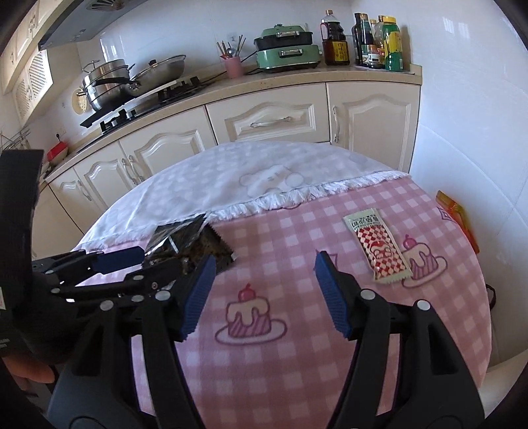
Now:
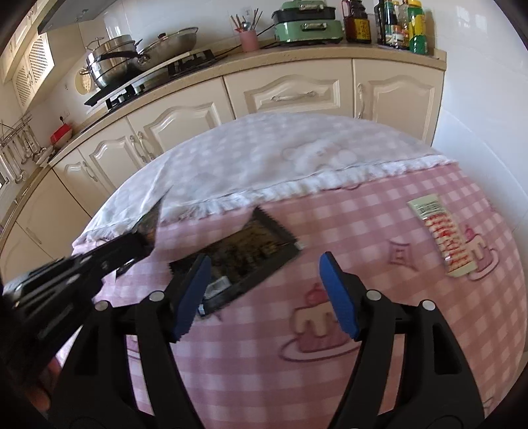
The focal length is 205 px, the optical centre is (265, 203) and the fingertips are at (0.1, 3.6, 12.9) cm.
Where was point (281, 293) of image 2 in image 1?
[220, 291]
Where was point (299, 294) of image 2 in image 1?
[234, 292]
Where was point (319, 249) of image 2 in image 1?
[255, 258]
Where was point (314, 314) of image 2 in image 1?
[242, 308]
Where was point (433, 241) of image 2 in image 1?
[362, 251]
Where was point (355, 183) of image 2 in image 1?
[296, 203]
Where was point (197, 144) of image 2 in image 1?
[175, 171]
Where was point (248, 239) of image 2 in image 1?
[198, 250]
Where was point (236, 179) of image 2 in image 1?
[201, 202]
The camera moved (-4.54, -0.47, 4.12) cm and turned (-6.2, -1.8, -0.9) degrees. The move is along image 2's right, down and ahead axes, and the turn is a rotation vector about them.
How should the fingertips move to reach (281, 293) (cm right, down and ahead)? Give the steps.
Match in image 1: (220, 291)
Lens distortion: too large to triangulate
Depth by eye ≈ 13.0 cm
Right of the camera ≈ 1.1 cm
Down from the camera ≈ 6.1 cm
From the fingertips = (right, down, depth) - fingertips = (1.1, 6.1, 13.0) - (0.1, 3.6, 12.9) = (1.0, 2.5, 0.1) cm
If I closed now, would that point be between the fingertips? no
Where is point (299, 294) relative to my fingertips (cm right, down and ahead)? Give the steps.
Match in image 1: (234, 292)
Lens distortion: too large to triangulate
Depth by eye ≈ 12.7 cm
Right of the camera ≈ 2.3 cm
Down from the camera ≈ 6.1 cm
From the fingertips = (right, down, depth) - fingertips = (2.3, 6.1, 12.7) - (0.1, 3.6, 12.9) = (2.2, 2.5, -0.2) cm
If I closed now, would that point be between the fingertips? no
